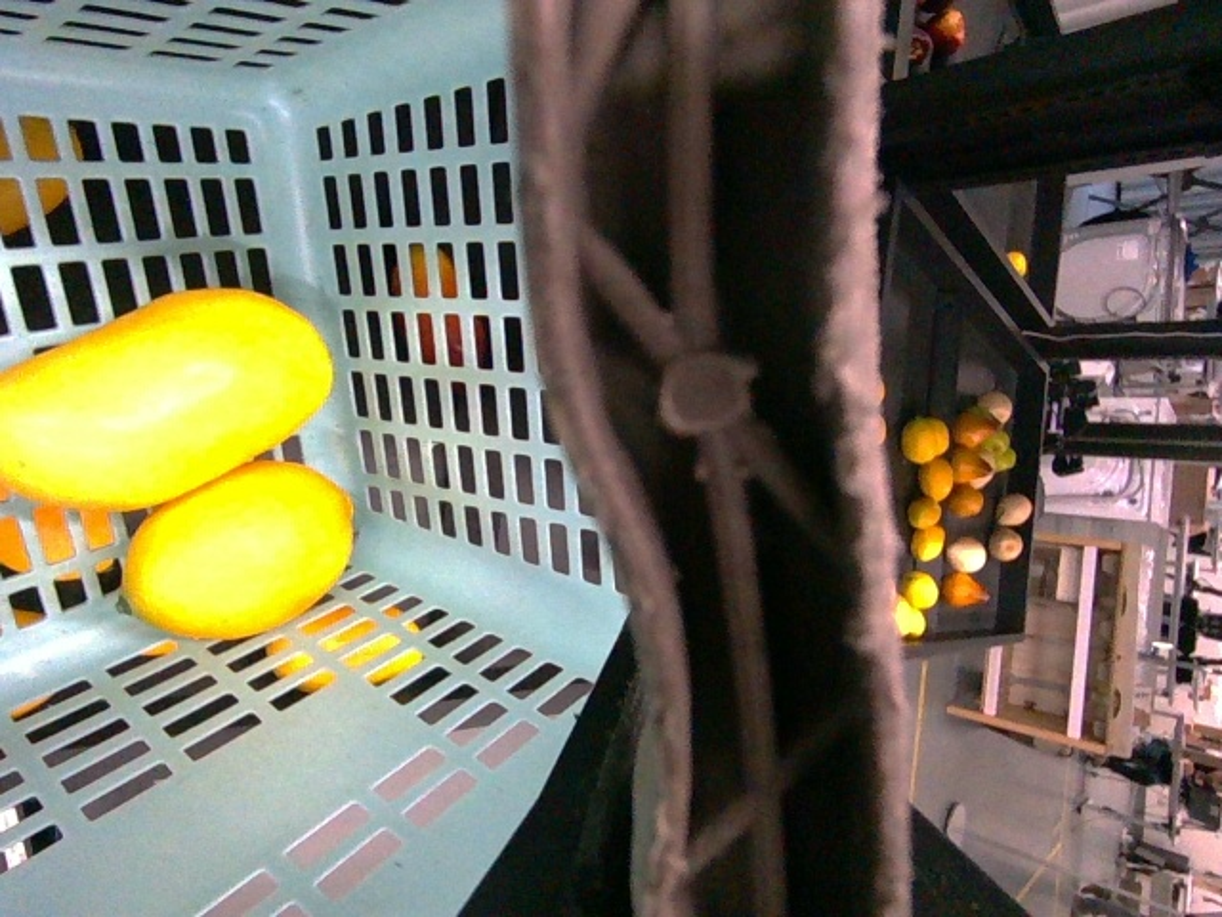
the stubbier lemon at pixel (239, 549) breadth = 5.9 centimeters.
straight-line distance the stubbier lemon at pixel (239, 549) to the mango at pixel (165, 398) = 6.2 centimeters.
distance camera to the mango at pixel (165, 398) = 23.7 centimeters.
